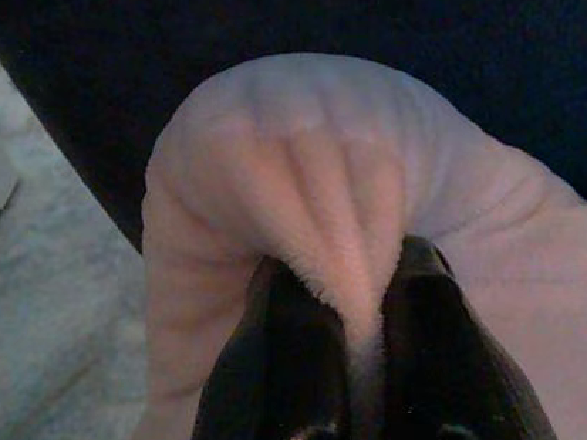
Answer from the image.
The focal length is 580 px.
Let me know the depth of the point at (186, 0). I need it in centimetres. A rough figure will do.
16 centimetres
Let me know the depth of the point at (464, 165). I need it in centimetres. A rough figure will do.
11 centimetres
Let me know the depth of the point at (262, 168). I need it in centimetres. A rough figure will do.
8 centimetres
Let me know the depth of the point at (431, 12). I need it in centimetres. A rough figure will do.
15 centimetres
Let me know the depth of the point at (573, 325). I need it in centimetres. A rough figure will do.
11 centimetres
